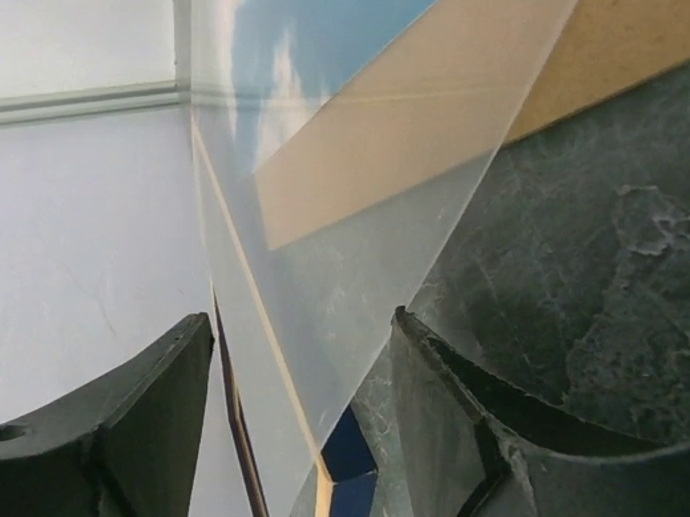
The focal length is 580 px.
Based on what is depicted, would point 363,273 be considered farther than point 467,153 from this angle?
Yes

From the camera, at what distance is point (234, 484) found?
72.2 cm

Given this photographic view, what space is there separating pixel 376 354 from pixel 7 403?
655 mm

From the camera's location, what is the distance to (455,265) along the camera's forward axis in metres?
0.140

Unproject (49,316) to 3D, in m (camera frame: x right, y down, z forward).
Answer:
(-0.380, 0.075, 0.713)

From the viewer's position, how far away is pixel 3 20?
0.608 meters

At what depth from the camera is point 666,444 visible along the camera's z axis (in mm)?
88

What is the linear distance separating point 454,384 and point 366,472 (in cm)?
14.4

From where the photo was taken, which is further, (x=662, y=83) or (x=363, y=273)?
(x=363, y=273)

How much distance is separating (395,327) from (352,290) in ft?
0.233

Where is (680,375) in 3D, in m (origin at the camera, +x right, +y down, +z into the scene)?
(0.048, 0.017, 0.085)

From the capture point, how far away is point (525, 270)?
0.375 ft

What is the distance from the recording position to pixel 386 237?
17.5 cm

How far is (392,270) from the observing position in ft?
0.578

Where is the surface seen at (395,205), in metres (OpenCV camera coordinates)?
(0.014, -0.015, 0.161)

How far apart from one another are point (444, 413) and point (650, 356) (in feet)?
0.106

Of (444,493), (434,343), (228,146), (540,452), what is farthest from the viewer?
(228,146)

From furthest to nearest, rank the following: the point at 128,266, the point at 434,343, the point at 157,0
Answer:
the point at 128,266 → the point at 157,0 → the point at 434,343

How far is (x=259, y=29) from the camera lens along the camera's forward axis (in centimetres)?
25.6

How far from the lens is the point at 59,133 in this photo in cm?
77.3

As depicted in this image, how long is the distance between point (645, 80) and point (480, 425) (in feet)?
0.166

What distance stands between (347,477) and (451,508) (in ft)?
0.458

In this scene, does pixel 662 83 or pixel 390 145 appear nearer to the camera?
pixel 662 83
